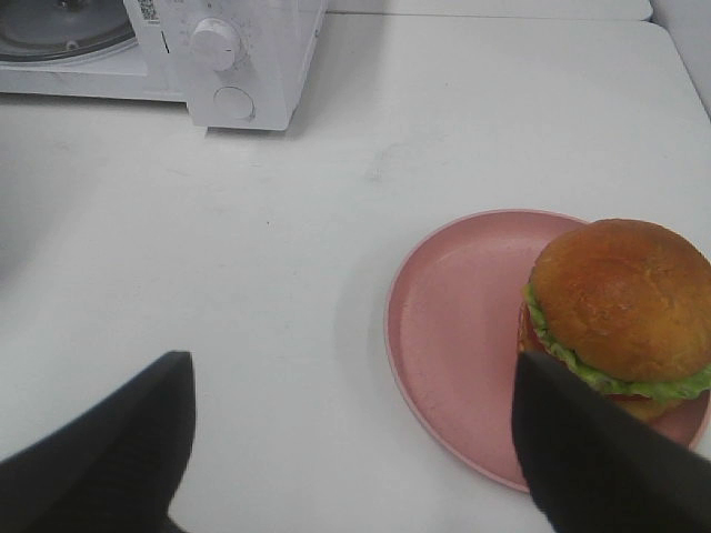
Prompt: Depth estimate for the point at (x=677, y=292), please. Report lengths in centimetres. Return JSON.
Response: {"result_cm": 27.7}

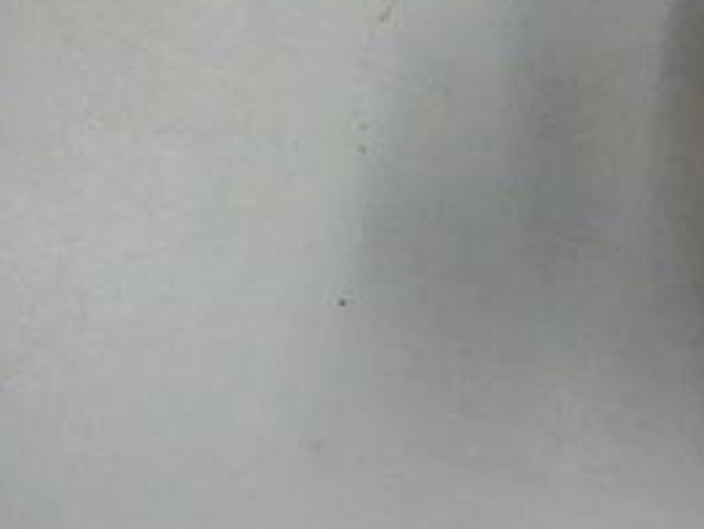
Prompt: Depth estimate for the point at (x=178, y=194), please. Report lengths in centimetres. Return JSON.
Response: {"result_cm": 21.8}

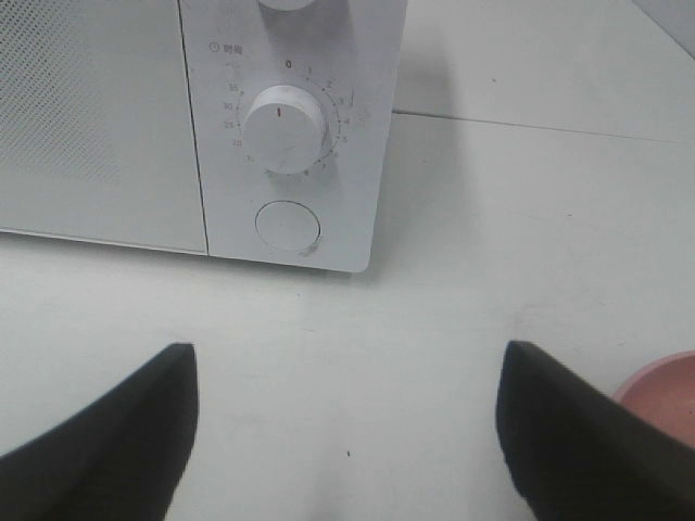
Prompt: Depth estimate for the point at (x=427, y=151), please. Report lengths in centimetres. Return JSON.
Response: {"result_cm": 47.4}

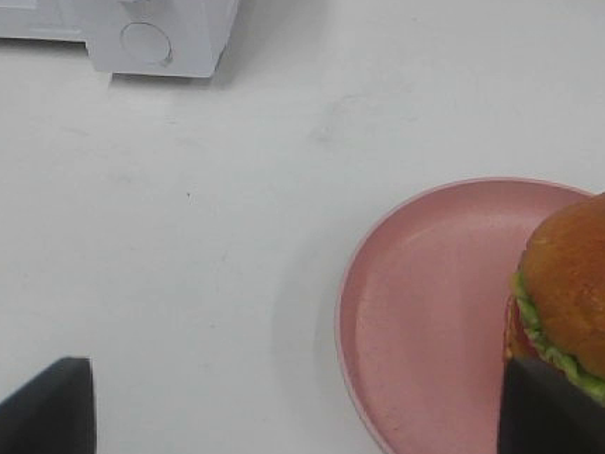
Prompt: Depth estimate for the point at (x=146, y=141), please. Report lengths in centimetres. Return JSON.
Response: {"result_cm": 50.3}

